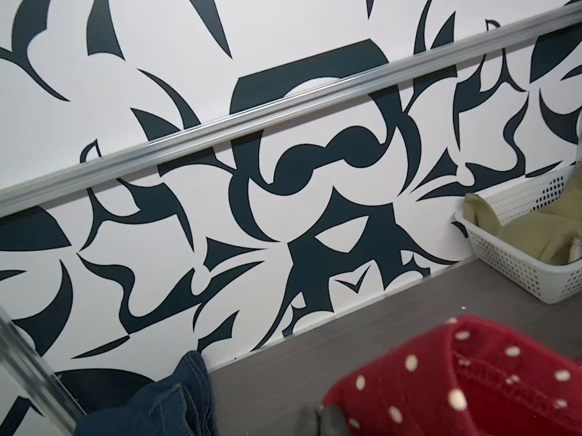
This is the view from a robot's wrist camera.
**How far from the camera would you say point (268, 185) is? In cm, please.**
61.5 cm

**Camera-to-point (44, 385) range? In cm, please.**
61.0 cm

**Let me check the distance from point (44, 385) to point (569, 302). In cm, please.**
93.5 cm

